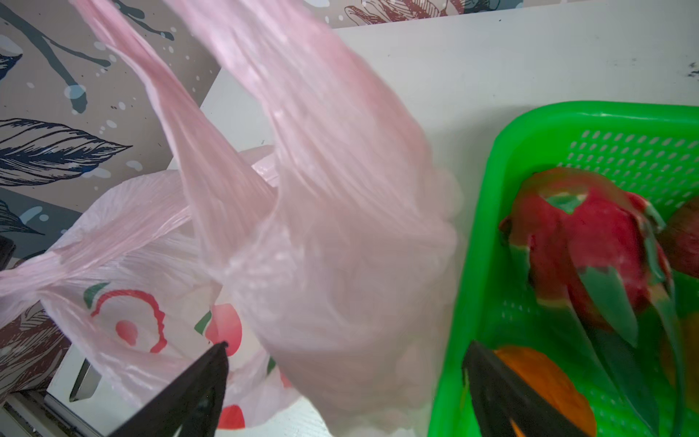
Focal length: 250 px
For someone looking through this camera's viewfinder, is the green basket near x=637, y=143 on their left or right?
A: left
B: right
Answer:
B: right
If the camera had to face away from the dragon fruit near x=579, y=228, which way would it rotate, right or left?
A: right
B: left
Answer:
B: left
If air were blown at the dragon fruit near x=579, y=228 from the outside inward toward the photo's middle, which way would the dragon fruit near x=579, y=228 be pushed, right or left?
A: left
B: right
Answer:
A: left
